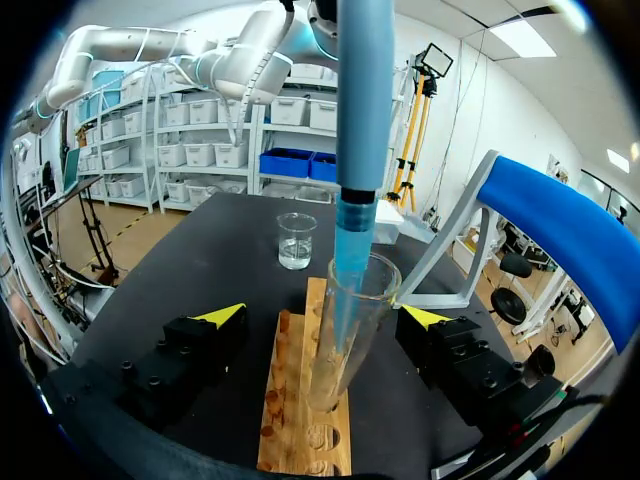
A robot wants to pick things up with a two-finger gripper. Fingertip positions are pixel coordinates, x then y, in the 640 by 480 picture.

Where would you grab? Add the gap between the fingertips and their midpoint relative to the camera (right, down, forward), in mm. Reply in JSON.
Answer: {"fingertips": [[269, 234], [320, 238]], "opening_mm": 88, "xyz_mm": [-50, 4, 362]}

